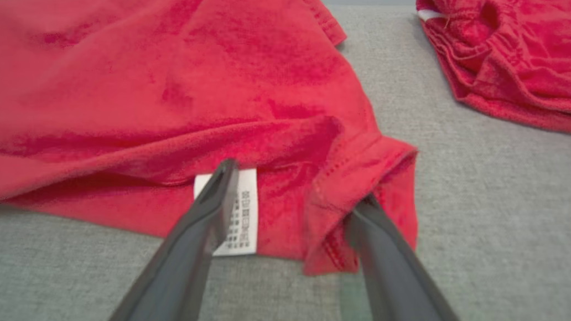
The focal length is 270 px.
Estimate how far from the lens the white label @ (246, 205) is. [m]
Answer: Around 0.106 m.
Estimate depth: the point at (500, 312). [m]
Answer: Around 0.090 m.
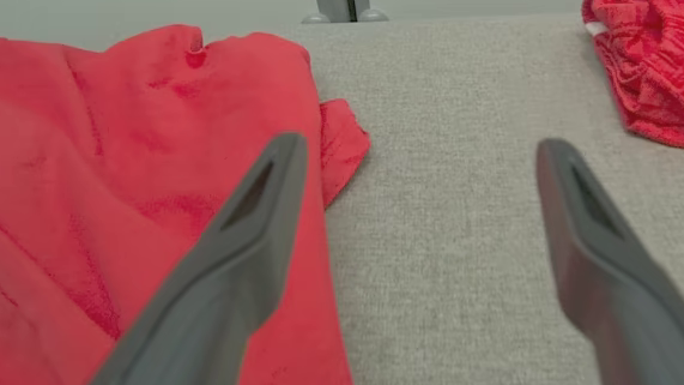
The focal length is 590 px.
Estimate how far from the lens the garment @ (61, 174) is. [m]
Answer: Around 0.240 m.
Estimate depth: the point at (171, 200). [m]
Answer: Around 0.235 m.
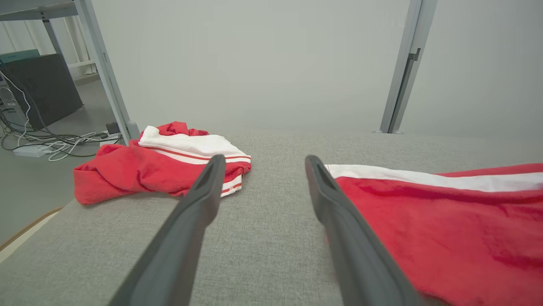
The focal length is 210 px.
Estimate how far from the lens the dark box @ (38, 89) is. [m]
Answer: Around 1.325 m.
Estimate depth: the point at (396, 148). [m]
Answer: Around 0.355 m.
